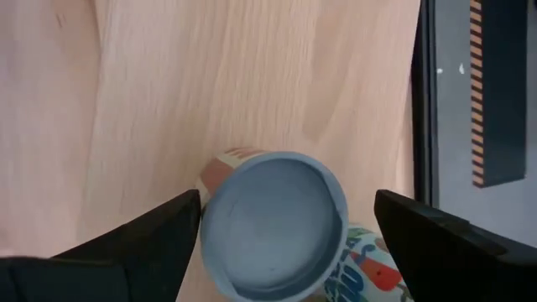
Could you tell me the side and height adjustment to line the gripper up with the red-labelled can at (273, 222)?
left 8 mm; down 14 mm
